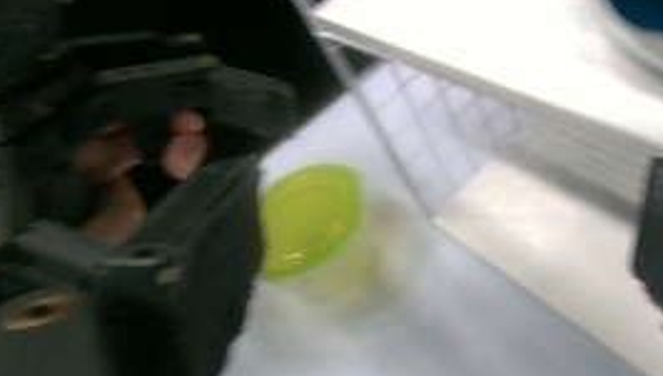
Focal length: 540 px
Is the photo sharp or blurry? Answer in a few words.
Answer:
Blurry
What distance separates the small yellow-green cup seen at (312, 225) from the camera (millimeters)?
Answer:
405mm
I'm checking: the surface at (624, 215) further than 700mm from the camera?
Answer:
no
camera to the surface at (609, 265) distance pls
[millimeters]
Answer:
314mm
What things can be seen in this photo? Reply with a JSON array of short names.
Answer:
["round container with yellow-green top", "white shelf", "wire mesh panel", "black gripper parts", "fingers", "dark blue round object"]
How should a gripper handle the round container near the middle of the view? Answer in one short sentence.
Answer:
Grip it gently around its sides and keep it level while lifting.
